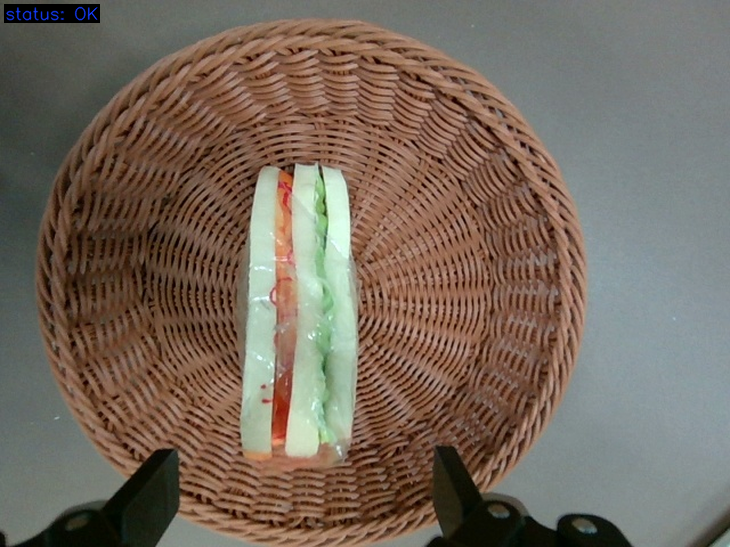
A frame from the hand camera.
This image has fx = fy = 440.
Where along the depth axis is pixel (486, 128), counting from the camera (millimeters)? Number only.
226

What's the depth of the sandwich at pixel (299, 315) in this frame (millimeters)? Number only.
193

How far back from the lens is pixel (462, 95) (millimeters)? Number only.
216

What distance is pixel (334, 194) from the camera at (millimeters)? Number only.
236

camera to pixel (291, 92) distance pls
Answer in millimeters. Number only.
240

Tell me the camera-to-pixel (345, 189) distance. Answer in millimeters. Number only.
239

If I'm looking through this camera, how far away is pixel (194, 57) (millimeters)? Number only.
209

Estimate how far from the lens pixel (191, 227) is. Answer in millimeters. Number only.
266

